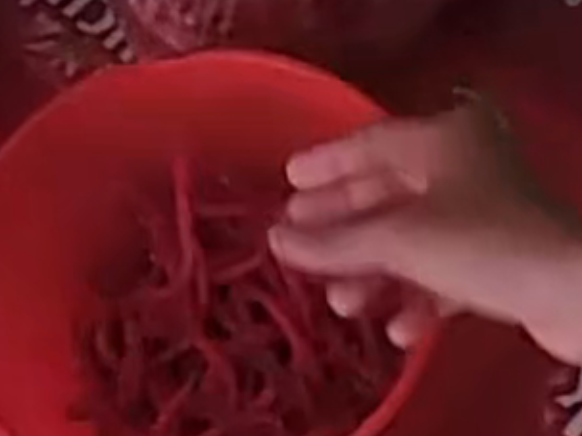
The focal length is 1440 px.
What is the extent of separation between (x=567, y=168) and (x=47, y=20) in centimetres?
34.3

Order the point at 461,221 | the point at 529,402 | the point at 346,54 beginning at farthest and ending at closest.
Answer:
the point at 346,54, the point at 529,402, the point at 461,221

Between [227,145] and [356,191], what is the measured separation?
0.531 ft

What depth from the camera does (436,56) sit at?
863 mm

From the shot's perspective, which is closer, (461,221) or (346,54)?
(461,221)

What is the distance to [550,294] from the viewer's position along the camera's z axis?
1.643 feet

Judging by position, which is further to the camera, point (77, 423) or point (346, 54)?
point (346, 54)

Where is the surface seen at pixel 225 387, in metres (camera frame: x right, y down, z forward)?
(-0.032, 0.084, 0.717)

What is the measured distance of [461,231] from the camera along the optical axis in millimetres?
506

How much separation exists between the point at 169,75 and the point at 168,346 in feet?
0.456

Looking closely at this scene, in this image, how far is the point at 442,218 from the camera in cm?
51.1

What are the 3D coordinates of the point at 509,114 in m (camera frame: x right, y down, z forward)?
(0.130, -0.062, 0.851)

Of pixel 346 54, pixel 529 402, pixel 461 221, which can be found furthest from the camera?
pixel 346 54

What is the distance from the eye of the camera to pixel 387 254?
0.520 metres

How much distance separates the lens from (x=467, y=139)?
0.548m

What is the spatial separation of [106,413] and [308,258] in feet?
0.824

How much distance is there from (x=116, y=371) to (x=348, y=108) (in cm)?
18.3

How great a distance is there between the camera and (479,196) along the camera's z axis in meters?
0.517

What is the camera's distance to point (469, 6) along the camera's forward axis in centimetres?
87.9

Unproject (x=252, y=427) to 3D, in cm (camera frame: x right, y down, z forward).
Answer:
(-1.9, 10.3, 71.0)

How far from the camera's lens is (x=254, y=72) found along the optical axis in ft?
2.411

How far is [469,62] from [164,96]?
0.211 metres
